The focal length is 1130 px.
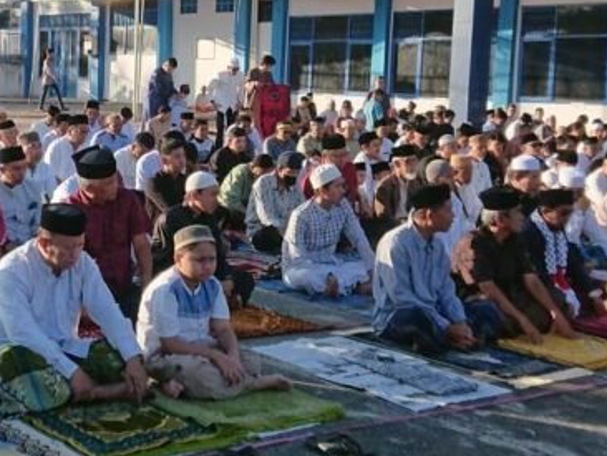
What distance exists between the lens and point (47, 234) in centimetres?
523

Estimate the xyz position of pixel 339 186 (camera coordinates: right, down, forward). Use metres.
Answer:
(0.26, -0.31, 8.48)

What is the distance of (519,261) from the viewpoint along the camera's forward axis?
745cm

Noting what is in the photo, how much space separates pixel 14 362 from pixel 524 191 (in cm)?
436

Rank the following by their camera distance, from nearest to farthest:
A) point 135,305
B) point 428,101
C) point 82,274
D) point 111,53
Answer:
point 82,274
point 135,305
point 428,101
point 111,53

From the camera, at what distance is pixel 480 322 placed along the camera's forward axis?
7.19m

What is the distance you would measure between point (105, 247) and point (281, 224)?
3.53m

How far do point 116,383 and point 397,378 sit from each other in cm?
164

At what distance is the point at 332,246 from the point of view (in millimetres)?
8736

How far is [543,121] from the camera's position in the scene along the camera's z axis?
16.8m

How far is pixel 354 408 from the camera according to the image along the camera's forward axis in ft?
18.8

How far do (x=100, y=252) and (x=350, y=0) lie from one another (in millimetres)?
16144

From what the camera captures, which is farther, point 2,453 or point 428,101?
point 428,101

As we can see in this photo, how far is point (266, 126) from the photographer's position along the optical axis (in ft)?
52.4

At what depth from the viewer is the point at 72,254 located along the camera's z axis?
5.29m

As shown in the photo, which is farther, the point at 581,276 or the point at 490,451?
the point at 581,276

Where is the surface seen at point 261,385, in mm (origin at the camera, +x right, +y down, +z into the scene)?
(-216, 791, 5738)

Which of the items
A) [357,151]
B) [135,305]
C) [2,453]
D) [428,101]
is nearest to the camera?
[2,453]

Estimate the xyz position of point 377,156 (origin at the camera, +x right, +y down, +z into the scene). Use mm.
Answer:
(751, -737, 11737)

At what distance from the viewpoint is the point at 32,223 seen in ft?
28.2

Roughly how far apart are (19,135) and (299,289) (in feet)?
12.1

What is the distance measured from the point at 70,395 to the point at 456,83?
39.4ft

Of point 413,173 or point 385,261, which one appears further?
point 413,173
